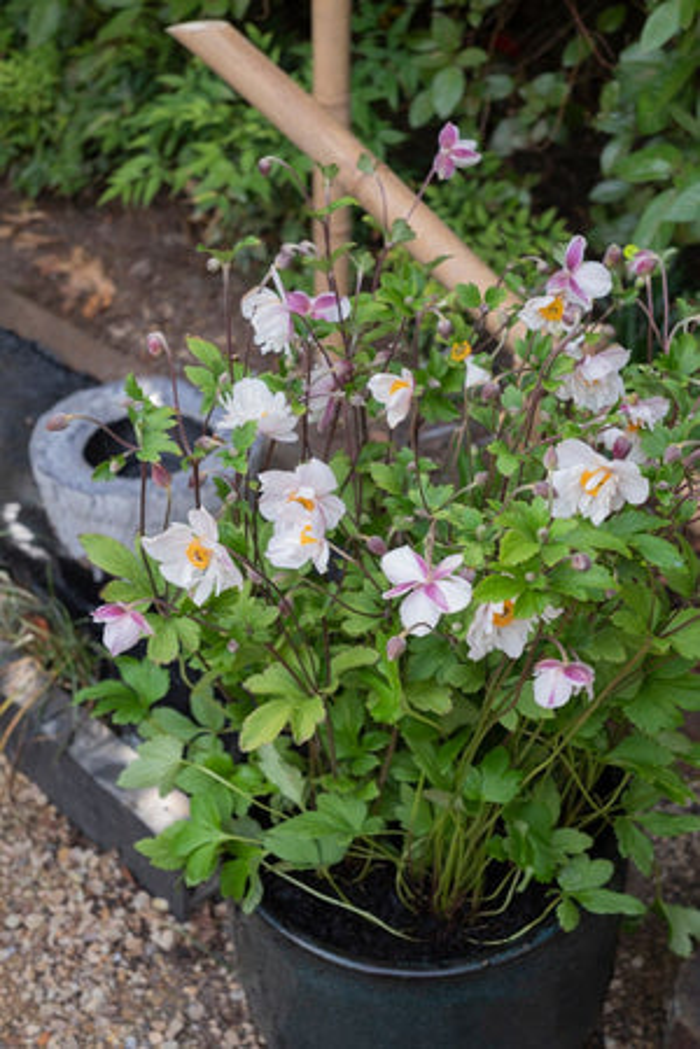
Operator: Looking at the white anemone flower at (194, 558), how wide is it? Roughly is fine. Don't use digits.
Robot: seven centimetres
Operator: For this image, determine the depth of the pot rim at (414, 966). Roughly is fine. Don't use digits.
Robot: one hundred seventy-four centimetres
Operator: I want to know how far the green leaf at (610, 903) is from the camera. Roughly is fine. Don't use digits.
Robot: one hundred seventy-three centimetres
